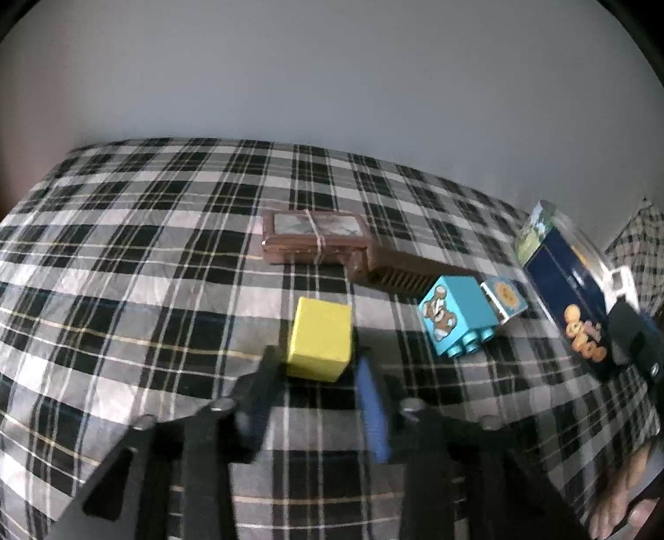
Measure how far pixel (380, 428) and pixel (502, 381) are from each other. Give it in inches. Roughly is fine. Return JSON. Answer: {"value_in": 5}
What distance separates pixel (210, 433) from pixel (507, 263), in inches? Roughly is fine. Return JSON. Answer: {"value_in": 12}
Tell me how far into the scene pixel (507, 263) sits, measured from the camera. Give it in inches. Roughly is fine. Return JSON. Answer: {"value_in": 10}
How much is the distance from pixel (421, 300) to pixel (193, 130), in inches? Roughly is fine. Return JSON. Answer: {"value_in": 13}
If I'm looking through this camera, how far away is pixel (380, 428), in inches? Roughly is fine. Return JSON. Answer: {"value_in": 3}
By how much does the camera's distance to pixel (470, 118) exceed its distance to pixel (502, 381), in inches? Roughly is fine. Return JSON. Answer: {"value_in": 6}
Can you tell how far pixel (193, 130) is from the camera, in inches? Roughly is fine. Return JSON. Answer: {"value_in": 11}
